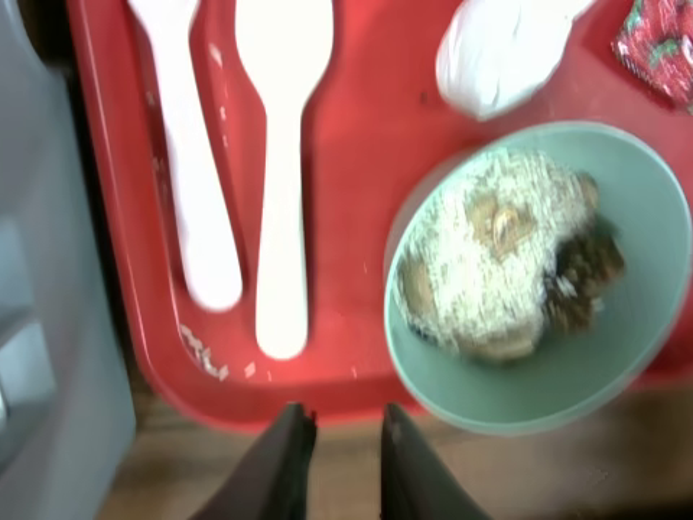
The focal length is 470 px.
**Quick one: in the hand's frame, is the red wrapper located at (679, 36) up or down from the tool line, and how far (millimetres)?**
Up: 71 millimetres.

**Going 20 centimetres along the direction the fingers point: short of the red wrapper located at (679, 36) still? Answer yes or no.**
No.

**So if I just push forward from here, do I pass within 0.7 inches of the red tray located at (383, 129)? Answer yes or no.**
No.

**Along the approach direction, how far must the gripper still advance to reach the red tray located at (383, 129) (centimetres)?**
Around 11.9 centimetres.

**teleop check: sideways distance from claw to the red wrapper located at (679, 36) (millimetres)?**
Right: 136 millimetres.

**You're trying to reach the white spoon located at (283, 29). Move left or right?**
Left.

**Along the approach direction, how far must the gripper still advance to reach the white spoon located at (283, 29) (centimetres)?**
Around 11.4 centimetres.

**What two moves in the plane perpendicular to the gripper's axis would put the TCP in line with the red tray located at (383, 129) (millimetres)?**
Right: 15 millimetres, then up: 38 millimetres.

